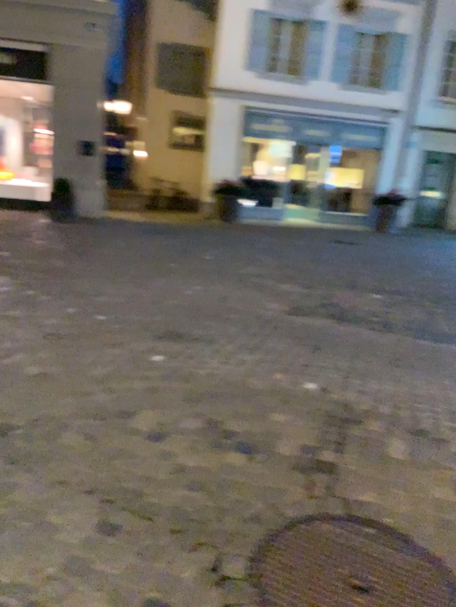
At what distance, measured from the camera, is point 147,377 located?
10.4 ft

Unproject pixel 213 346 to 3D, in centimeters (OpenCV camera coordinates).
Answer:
(-10, 37, 379)

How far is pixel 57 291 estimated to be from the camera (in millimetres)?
4738

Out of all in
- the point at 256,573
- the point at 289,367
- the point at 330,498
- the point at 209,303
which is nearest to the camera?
the point at 256,573

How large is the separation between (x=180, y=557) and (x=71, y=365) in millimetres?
1728

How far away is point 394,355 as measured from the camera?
3.98 m

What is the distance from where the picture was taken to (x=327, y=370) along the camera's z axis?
3.53 metres

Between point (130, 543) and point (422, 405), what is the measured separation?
2007 millimetres

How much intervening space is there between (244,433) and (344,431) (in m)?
0.54

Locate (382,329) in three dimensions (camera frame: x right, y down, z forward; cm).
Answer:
(142, 30, 466)

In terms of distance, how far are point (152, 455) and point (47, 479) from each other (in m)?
0.46

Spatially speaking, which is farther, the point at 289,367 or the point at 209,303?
the point at 209,303

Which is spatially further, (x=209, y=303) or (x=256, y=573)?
(x=209, y=303)

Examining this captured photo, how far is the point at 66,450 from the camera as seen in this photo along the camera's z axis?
2328 mm

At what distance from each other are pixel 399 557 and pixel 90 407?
165cm

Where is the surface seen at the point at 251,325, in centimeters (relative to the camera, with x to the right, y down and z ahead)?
(21, 24, 437)

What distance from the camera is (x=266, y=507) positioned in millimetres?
2074

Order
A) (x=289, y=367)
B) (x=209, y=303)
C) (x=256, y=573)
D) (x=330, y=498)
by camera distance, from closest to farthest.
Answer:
(x=256, y=573), (x=330, y=498), (x=289, y=367), (x=209, y=303)

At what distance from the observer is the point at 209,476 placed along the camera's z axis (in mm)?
2232

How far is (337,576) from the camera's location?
175 centimetres

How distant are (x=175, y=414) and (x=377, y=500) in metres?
1.10

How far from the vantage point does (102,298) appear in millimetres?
4668
